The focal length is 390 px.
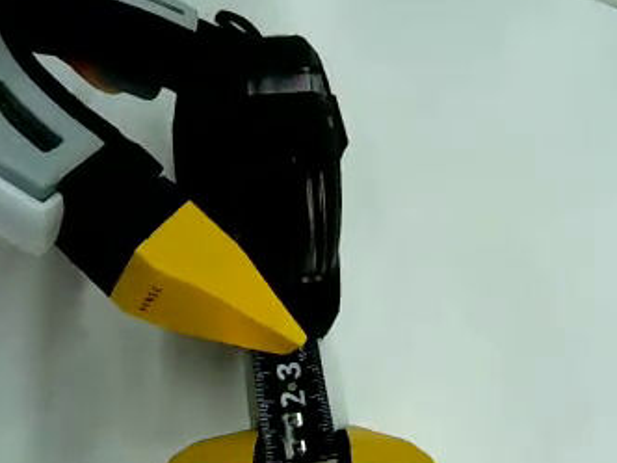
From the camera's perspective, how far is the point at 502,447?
0.383ft

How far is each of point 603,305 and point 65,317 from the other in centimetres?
24.5

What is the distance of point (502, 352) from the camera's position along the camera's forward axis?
0.137 m

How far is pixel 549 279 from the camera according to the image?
153 millimetres

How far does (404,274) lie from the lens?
6.16 inches

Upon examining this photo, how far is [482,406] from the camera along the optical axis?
12.6 cm

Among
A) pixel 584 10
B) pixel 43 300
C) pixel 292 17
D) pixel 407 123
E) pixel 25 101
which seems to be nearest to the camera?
pixel 25 101

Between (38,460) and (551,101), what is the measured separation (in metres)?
0.348

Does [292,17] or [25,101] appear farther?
[292,17]

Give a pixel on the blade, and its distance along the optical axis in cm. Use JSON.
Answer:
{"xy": [288, 398], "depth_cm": 11.2}

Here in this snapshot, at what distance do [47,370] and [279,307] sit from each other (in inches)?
4.46

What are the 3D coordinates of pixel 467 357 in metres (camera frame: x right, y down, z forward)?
(0.061, 0.048, 0.137)

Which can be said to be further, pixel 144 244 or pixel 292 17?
pixel 292 17

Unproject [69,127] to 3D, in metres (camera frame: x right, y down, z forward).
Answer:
(-0.065, -0.029, 0.090)

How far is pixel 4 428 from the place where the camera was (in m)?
0.116

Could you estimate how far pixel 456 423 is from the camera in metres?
0.123

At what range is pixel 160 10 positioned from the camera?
0.135m

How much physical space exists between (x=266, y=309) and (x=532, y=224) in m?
0.138
